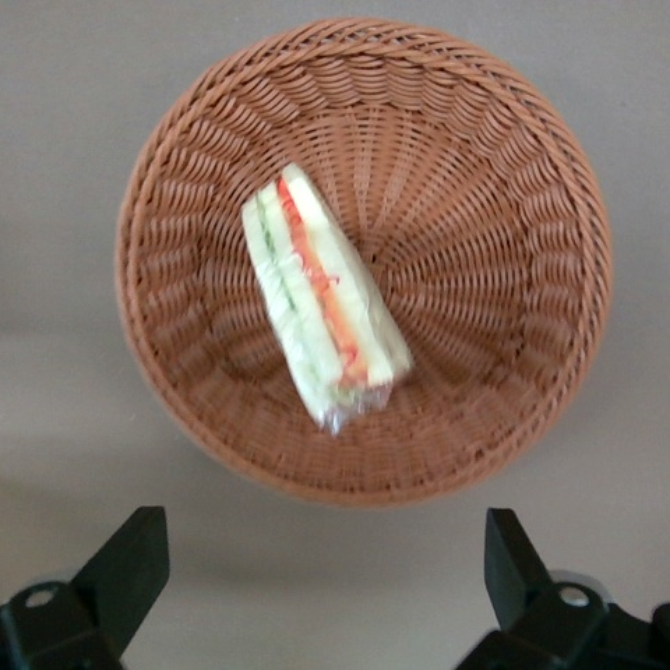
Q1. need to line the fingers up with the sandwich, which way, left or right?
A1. Left

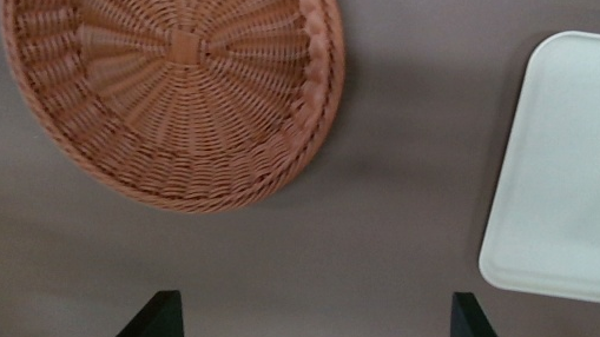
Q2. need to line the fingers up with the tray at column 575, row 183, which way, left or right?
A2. Right

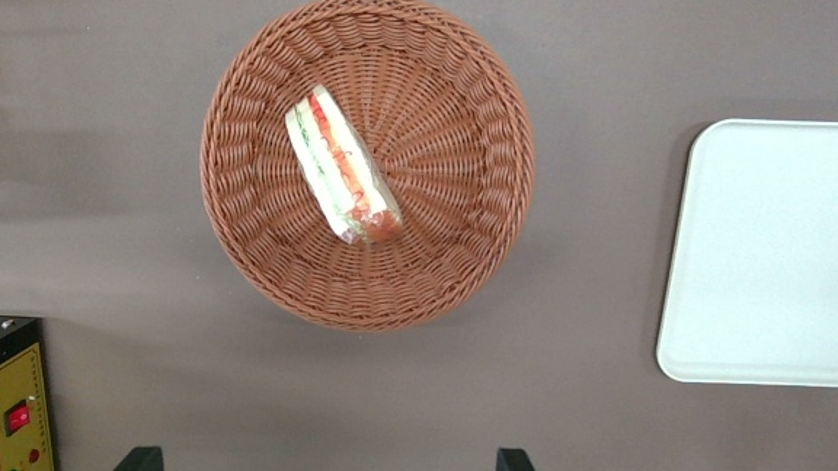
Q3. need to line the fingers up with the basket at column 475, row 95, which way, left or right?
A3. Right

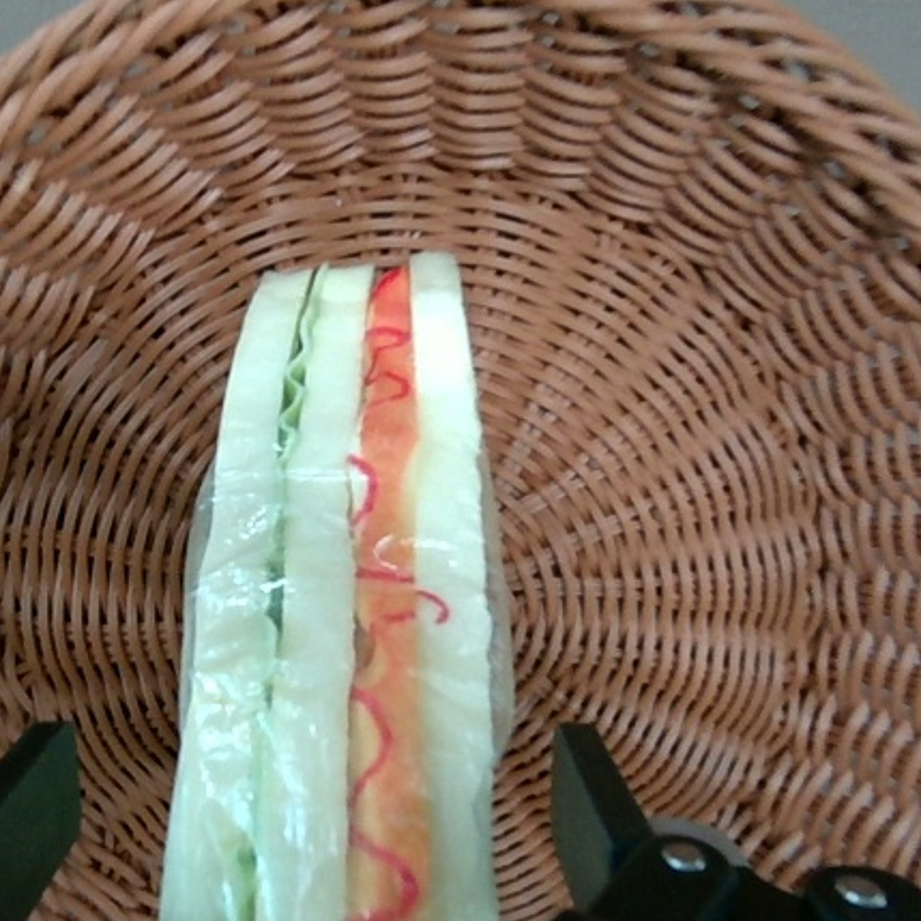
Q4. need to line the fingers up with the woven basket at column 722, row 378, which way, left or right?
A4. Right

